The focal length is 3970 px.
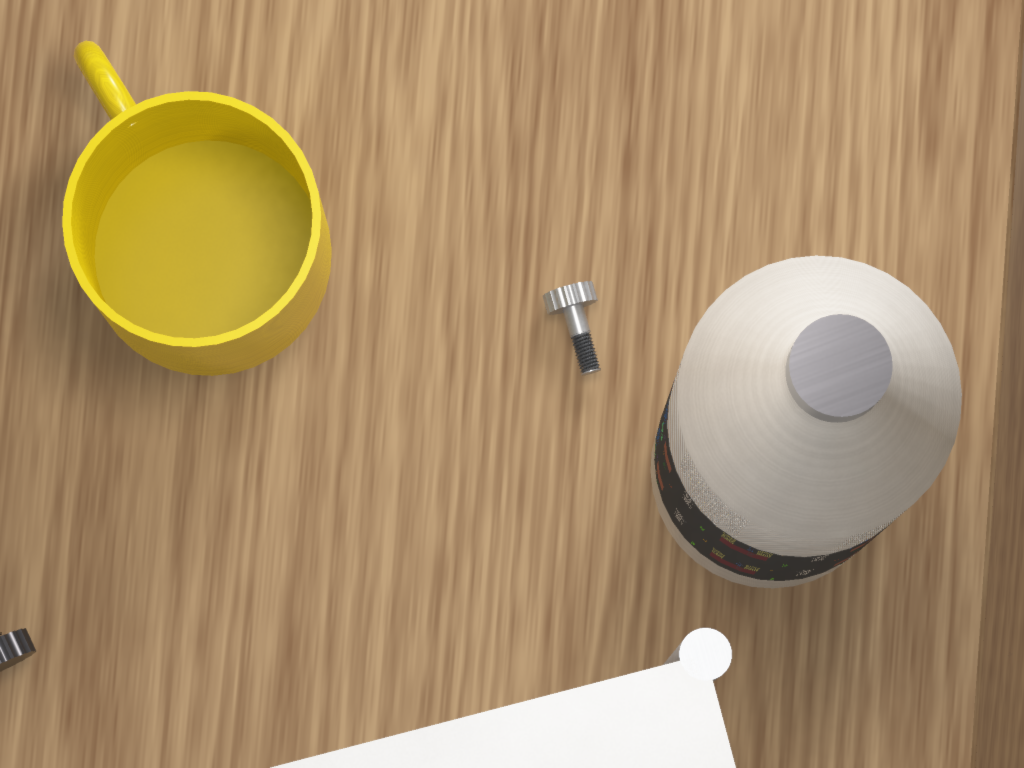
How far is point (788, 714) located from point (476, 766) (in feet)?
1.052

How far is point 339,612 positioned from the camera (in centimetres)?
145.1

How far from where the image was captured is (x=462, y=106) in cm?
147.3

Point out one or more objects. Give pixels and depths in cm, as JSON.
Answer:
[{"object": "bolt", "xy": [576, 320], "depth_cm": 145.0}, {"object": "bottle", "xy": [803, 420], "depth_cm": 117.3}]

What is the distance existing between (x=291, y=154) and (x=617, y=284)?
14.2 cm

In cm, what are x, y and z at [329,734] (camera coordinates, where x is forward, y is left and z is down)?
(144.6, 6.7, 12.8)

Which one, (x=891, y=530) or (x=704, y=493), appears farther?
(x=891, y=530)

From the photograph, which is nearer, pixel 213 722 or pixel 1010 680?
pixel 213 722

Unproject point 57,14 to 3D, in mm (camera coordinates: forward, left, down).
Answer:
(1477, 169, -138)

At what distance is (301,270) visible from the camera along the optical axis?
4.530 feet

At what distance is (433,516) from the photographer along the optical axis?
4.774ft

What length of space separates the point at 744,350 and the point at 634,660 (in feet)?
0.910

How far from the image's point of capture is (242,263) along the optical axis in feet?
4.797

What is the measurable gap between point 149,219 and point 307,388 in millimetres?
86

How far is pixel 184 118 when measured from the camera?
1.421m

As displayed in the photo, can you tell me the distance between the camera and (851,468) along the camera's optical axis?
3.907 ft

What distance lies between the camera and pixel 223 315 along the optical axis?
1460 mm

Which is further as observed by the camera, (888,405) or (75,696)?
(75,696)
